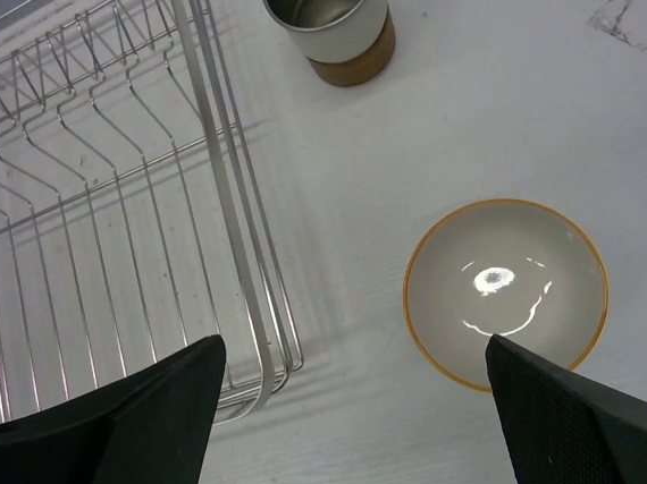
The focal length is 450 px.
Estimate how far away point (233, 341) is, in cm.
35.4
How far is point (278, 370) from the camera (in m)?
0.341
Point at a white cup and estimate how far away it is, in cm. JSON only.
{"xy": [506, 289], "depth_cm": 30.4}
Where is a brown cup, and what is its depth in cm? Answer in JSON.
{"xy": [330, 34], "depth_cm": 27.6}
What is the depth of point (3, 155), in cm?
44.6
